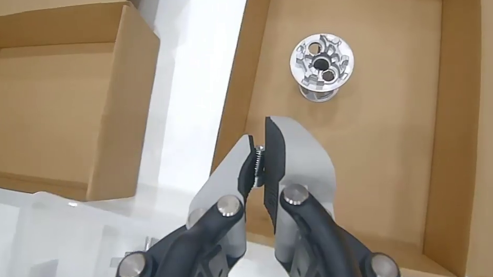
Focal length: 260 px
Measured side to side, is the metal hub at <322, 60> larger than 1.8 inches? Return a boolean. true
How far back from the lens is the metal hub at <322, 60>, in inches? about 9.7 inches
